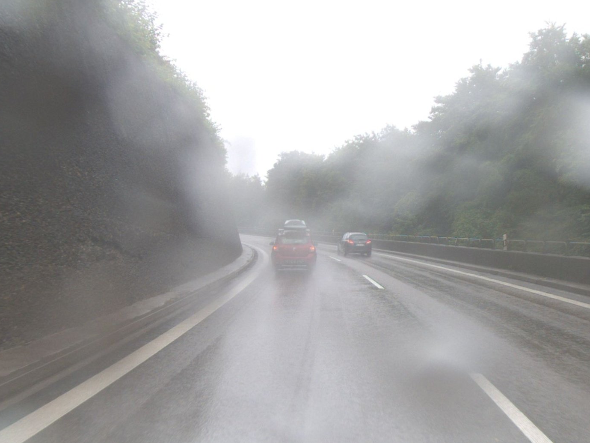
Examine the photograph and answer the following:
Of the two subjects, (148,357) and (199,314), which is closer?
(148,357)

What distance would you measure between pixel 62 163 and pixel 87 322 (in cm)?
261

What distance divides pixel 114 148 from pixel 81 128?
1.85m

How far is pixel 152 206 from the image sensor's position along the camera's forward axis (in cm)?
1670

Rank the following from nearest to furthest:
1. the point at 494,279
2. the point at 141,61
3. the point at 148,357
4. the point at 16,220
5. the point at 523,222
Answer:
the point at 148,357 < the point at 16,220 < the point at 141,61 < the point at 494,279 < the point at 523,222

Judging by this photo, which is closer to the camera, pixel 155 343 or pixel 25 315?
pixel 25 315

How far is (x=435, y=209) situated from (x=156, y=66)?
164 ft

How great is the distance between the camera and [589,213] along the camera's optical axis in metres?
32.8

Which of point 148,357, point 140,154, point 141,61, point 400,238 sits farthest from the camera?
point 400,238

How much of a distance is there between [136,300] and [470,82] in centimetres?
5688

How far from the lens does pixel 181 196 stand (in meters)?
21.4

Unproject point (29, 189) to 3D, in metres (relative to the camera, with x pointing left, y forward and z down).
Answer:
(3.72, 10.01, -0.42)

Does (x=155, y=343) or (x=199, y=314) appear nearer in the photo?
(x=155, y=343)

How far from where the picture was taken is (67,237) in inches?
430

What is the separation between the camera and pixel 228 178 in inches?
2378

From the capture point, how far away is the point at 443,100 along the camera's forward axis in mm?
77440

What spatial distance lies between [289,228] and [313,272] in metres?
1.78

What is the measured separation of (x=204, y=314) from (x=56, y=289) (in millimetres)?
3759

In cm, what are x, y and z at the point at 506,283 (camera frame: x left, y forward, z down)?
(-648, 2076, 182)

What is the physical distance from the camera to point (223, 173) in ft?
198

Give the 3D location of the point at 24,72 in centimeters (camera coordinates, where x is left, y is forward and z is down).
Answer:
(418, 1106, -219)

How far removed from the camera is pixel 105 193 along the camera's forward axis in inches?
528

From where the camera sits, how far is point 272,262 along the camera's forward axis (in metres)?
25.0
